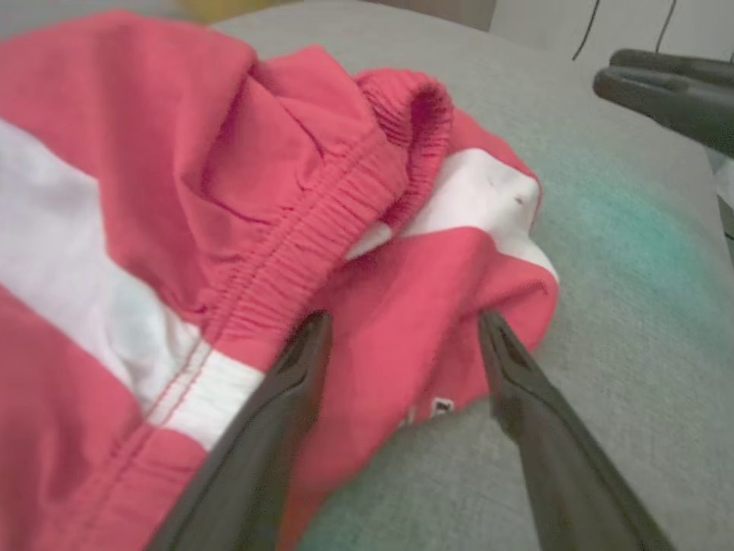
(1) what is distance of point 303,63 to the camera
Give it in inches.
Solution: approximately 4.6 in
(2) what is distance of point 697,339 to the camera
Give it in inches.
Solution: approximately 6.0 in
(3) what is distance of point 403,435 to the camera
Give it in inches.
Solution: approximately 4.3 in
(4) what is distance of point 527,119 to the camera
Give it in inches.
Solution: approximately 9.9 in
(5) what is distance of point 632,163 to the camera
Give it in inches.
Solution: approximately 9.3 in
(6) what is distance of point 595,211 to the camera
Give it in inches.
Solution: approximately 7.7 in
